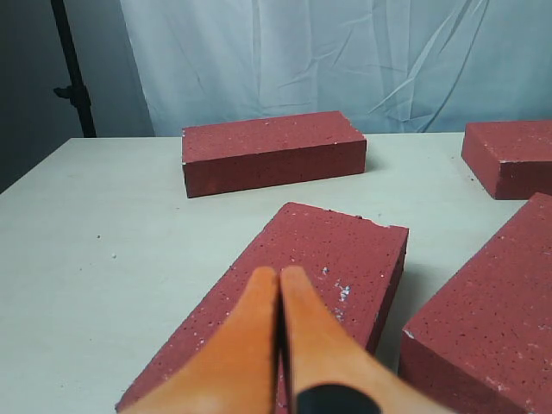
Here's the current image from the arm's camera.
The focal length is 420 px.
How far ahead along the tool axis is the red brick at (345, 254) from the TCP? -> That'd be 21.1 cm.
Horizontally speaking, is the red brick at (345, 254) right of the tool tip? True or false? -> true
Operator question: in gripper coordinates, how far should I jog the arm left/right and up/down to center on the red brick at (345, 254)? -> Shift 5.7 cm to the right and 10.4 cm down.
